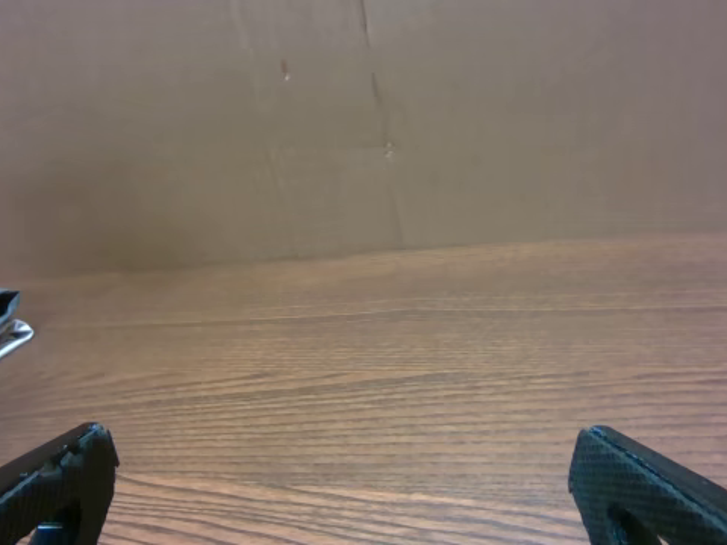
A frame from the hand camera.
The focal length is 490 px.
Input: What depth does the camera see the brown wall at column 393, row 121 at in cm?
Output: 57.1
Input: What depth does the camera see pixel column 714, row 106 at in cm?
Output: 50.9
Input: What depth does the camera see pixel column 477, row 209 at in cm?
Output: 60.6
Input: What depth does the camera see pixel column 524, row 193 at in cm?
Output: 58.6
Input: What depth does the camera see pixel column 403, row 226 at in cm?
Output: 63.3
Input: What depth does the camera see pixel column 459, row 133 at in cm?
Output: 56.5
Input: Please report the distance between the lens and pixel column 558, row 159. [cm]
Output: 56.1
